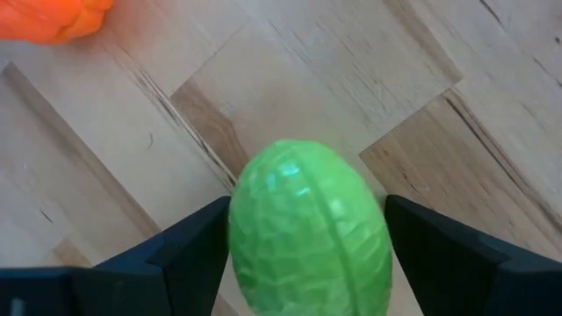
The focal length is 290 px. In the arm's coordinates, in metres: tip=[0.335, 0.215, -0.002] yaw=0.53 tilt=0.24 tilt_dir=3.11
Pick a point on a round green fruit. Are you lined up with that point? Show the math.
Round green fruit: at (309, 230)
Going straight down, the gripper lands at: (311, 207)
Offset right in the image ≈ 0.003 m
Offset up in the image ≈ 0.005 m, ignoring height (the point only appears below the landing spot because of the viewpoint)
Image right, in the arm's axes = (cos(yaw), sin(yaw)) = (cos(0.53), sin(0.53)) = (0.863, 0.506)
Image up, in the arm's axes = (-sin(yaw), cos(yaw)) = (-0.506, 0.863)
Move = offset right × image right + offset up × image up = 0.003 × (0.863, 0.506) + 0.005 × (-0.506, 0.863) = (0.000, 0.006) m
Target = tip + move = (0.335, 0.215) + (0.000, 0.006) = (0.335, 0.221) m
Length of the move = √(0.000² + 0.006²) = 0.006 m
Lined up (within 0.02 m)? 0.006 < 0.02, so yes
